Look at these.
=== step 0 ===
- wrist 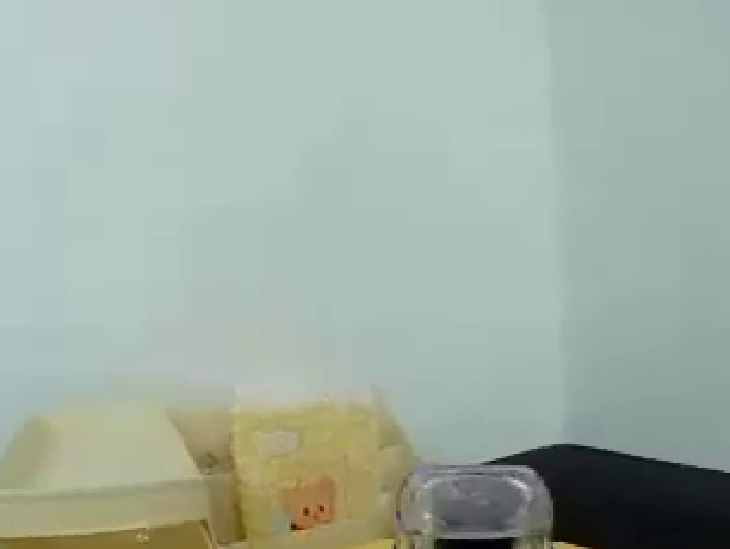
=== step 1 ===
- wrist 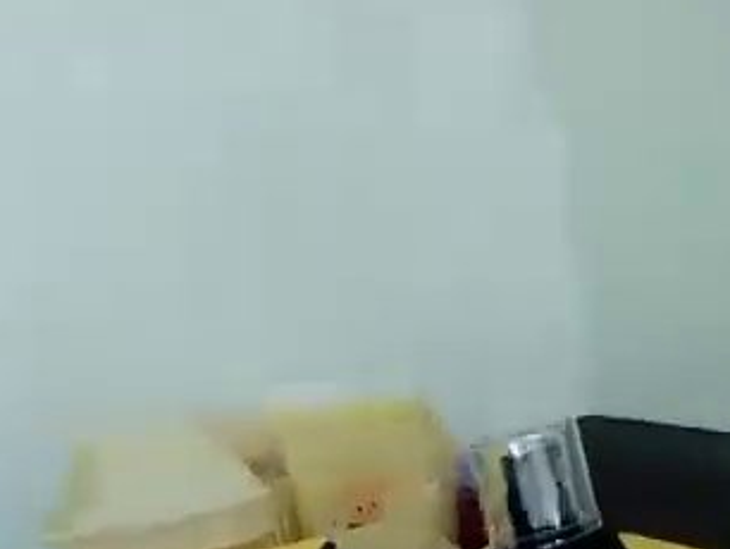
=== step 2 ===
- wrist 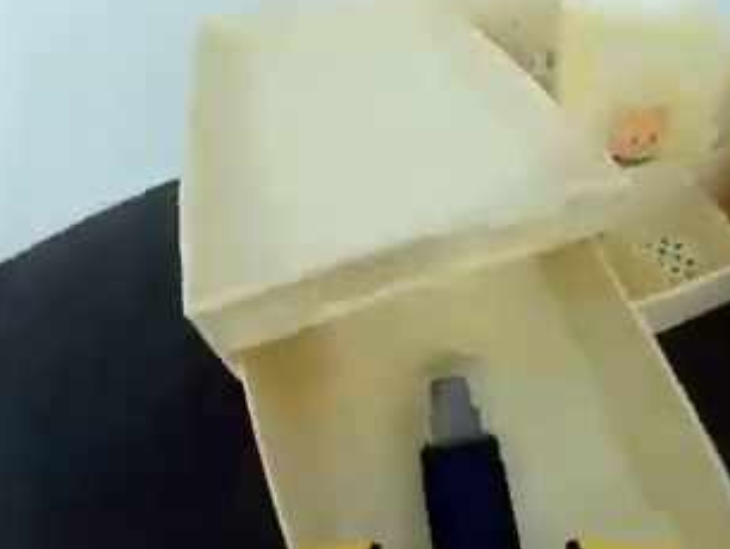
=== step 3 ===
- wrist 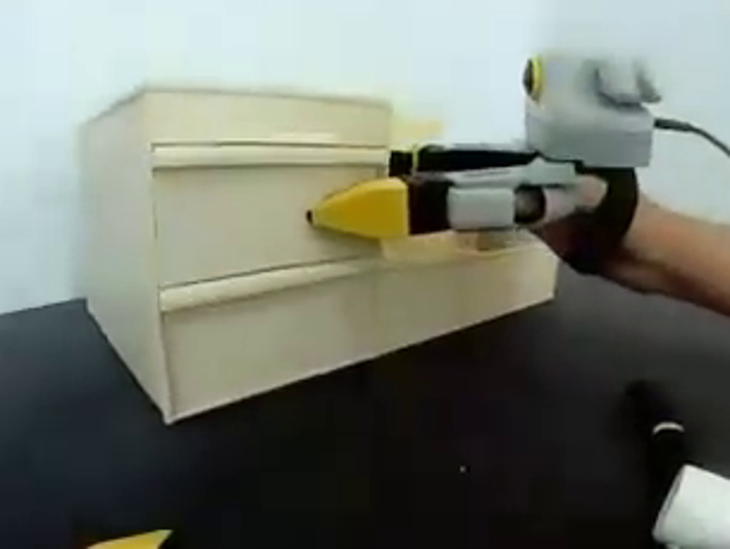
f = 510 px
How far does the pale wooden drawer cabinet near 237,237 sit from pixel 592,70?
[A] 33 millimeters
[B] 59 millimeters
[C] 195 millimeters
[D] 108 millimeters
C
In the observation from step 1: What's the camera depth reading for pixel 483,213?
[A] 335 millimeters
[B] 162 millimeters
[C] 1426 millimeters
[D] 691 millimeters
D
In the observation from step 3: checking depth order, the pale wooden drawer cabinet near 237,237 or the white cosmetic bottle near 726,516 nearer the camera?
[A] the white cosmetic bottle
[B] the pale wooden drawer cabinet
A
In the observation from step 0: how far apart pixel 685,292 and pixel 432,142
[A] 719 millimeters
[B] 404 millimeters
B
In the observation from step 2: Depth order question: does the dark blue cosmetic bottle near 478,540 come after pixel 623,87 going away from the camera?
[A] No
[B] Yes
A
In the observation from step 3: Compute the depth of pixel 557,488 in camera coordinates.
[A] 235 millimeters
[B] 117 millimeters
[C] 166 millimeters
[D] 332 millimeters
C
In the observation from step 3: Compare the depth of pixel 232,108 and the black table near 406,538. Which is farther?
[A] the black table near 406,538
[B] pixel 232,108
B
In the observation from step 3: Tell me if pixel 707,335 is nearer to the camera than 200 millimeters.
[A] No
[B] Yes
A
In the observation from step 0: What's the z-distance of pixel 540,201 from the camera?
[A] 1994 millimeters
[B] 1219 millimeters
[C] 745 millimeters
C
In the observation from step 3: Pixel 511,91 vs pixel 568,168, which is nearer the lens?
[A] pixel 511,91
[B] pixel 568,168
B
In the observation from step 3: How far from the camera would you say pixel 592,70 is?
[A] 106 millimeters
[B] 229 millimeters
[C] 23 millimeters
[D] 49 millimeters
B
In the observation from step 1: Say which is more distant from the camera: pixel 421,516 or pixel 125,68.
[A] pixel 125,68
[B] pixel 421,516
A
